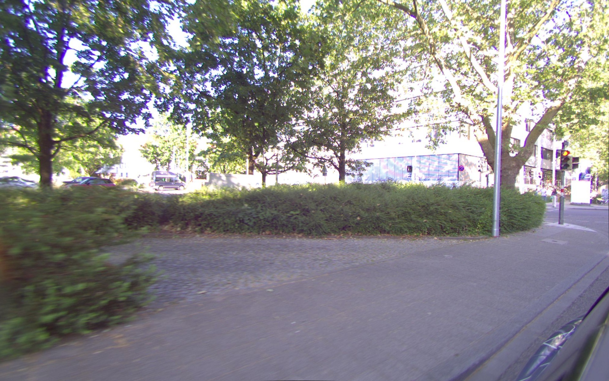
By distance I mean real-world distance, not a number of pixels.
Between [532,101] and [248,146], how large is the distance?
12.8 metres

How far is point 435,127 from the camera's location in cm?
2053

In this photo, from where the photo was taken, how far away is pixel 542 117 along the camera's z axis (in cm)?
1242

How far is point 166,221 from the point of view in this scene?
366 inches

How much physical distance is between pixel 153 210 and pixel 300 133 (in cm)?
1930

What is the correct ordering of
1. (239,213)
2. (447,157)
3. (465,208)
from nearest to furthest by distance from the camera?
(239,213), (465,208), (447,157)

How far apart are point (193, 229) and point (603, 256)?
9938 millimetres

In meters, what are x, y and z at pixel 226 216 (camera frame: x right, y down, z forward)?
(-1.99, 0.76, 8.53)

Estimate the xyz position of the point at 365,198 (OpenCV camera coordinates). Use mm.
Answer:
(1946, 323, 9394)

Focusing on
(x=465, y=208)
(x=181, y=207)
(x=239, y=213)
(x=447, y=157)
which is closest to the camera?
(x=239, y=213)

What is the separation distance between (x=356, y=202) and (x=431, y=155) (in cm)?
3339

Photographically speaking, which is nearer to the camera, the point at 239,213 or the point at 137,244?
the point at 137,244

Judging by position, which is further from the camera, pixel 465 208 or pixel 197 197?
pixel 465 208

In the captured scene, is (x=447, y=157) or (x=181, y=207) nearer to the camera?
(x=181, y=207)

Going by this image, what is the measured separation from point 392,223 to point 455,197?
248 cm

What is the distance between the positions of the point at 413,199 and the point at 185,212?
6570 mm

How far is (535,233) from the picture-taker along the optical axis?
1011 cm

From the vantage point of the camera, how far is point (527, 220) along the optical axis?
1062 cm

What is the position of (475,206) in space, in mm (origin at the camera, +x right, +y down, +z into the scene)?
(5480, 596, 9842)

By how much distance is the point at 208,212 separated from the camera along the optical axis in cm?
856

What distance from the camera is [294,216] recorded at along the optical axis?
8.71m

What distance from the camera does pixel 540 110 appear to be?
14.1 m

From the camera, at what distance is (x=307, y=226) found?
8.62 metres
